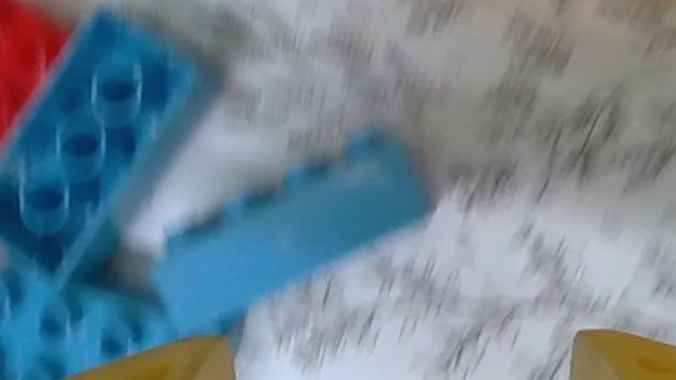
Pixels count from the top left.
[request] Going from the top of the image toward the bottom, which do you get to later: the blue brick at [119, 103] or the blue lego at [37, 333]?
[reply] the blue lego
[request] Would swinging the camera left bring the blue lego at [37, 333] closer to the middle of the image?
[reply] yes
